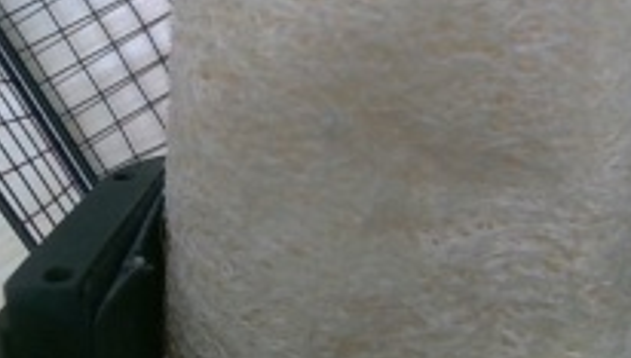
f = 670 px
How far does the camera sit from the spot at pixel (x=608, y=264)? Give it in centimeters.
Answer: approx. 6.6 cm
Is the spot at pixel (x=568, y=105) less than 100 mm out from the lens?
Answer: yes
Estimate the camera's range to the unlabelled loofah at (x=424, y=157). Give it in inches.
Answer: approx. 2.5 in
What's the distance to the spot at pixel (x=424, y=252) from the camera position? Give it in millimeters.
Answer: approx. 65 mm
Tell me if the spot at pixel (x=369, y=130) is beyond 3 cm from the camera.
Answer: yes
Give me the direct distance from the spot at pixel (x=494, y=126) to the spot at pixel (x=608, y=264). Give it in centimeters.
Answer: approx. 1.9 cm
